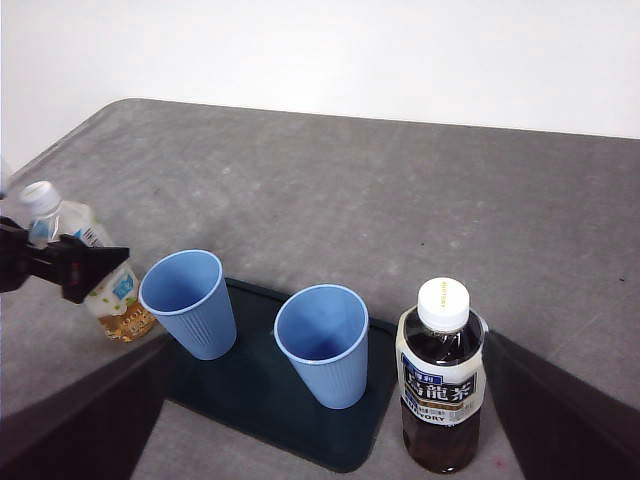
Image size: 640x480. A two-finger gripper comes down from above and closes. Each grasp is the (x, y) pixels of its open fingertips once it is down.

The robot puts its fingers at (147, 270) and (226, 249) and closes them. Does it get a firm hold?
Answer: No

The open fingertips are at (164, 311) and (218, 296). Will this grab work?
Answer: No

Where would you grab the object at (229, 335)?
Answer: [[147, 316], [232, 281]]

